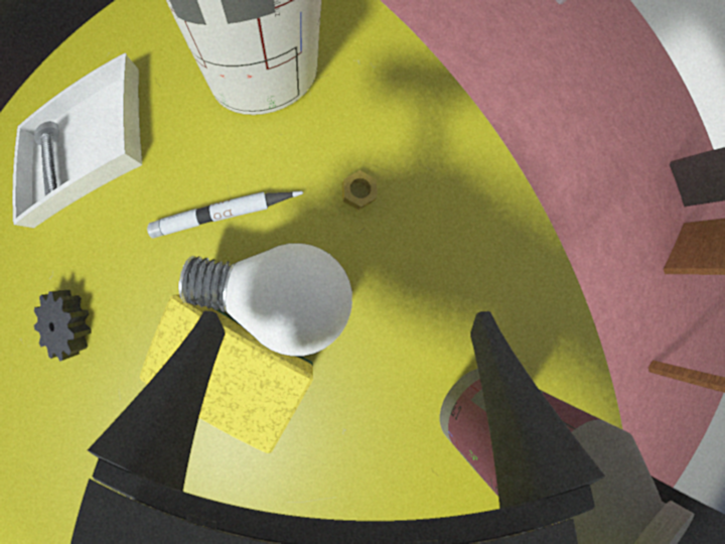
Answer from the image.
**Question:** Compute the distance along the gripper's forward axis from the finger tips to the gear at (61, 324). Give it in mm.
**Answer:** Approx. 13 mm

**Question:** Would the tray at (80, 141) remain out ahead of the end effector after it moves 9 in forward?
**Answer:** No

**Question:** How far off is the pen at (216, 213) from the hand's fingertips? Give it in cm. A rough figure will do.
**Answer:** Approx. 11 cm

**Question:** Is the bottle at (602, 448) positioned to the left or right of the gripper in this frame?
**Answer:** Right

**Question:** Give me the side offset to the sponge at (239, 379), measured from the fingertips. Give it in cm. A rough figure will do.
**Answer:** 6 cm left

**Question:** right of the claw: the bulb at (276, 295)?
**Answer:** No

